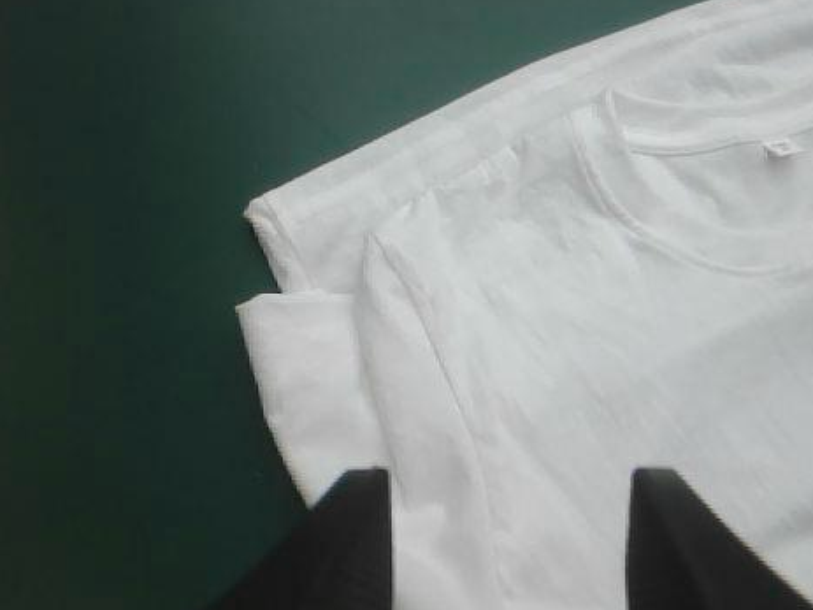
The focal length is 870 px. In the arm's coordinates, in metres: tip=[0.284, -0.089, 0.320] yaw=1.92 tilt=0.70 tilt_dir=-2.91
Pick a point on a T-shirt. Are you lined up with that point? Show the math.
T-shirt: at (791, 292)
Where the gripper would land if it went straight down: (461, 575)
Gap right in the picture: about 0.157 m
Gap up in the picture: about 0.124 m
Picture right, in the arm's axes = (cos(yaw), sin(yaw)) = (cos(1.92), sin(1.92)) = (-0.342, 0.940)
Picture up, in the arm's axes = (-sin(yaw), cos(yaw)) = (-0.940, -0.342)
Move = gap right * picture right + gap up * picture up = 0.157 * (-0.342, 0.940) + 0.124 * (-0.940, -0.342) = (-0.170, 0.105) m
New position = tip + move = (0.284, -0.089) + (-0.170, 0.105) = (0.114, 0.016) m
Distance to move = sqrt((-0.170)^2 + 0.105^2) = 0.200 m
Lined up (within 0.02 m)? 0.200 >= 0.02, so no
